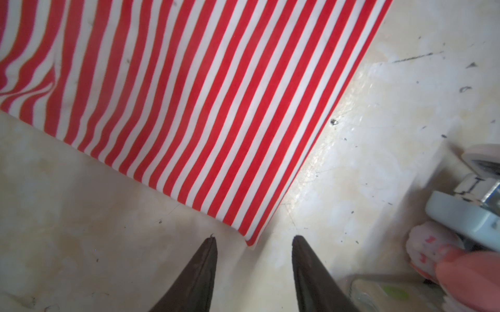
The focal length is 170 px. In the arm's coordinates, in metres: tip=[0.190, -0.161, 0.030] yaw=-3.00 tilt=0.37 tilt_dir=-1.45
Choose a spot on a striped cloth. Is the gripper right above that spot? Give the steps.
Striped cloth: at (193, 91)
Spot straight below the gripper: (250, 227)
Gap right in the picture ≈ -0.033 m
Gap up in the picture ≈ 0.082 m
Picture right, in the arm's axes = (cos(yaw), sin(yaw)) = (cos(-3.00), sin(-3.00)) = (-0.990, -0.141)
Picture up, in the arm's axes = (-sin(yaw), cos(yaw)) = (0.141, -0.990)
Move = gap right × picture right + gap up × picture up = -0.033 × (-0.990, -0.141) + 0.082 × (0.141, -0.990) = (0.044, -0.077) m
Target = tip + move = (0.190, -0.161) + (0.044, -0.077) = (0.234, -0.238) m
Distance to move = √(0.044² + (-0.077)²) = 0.089 m
Lined up (within 0.02 m)? 0.089 ≥ 0.02, so no
